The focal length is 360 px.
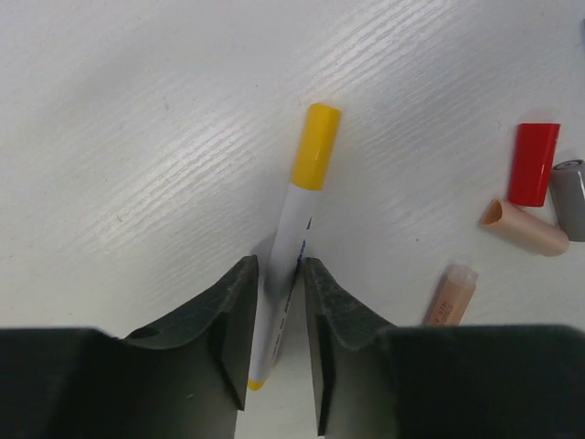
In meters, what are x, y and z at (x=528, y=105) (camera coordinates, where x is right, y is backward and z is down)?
(0.086, -0.130, -0.044)

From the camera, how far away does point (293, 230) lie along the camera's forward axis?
5.49 inches

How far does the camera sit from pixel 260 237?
0.146 metres

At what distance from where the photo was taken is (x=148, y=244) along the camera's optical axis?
0.149 metres

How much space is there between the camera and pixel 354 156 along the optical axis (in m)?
0.137

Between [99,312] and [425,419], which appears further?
[99,312]

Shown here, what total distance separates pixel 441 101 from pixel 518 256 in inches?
2.79

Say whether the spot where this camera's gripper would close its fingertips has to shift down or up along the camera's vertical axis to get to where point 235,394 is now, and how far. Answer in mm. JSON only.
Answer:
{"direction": "down", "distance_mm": 30}

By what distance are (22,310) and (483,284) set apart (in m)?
0.202

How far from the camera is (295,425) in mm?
170

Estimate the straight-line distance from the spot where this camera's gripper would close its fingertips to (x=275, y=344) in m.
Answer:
0.036

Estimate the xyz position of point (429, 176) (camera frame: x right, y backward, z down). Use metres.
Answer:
(0.052, -0.138, -0.019)

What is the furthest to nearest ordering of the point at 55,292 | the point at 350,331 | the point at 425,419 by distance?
1. the point at 55,292
2. the point at 350,331
3. the point at 425,419

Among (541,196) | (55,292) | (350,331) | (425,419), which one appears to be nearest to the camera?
(425,419)

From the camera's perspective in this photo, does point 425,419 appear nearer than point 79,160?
Yes

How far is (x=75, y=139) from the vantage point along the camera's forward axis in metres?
0.139

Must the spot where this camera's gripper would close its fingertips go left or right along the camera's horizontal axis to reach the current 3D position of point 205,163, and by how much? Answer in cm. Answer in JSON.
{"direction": "left", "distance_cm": 2.9}

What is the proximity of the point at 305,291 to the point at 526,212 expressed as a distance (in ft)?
0.302

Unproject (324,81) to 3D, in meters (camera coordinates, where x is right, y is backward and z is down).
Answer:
(0.011, -0.130, -0.052)

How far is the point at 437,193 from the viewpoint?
13.9 cm

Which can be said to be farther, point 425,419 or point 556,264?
point 556,264

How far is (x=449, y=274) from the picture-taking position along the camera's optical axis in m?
0.148

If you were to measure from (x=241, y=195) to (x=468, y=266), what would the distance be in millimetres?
97

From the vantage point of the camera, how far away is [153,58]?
13.0 cm

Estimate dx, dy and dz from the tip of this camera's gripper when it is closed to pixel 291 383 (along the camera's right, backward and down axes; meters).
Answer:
(0.004, -0.014, 0.057)

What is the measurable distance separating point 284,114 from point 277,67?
17 millimetres

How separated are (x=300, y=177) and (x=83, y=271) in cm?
10.2
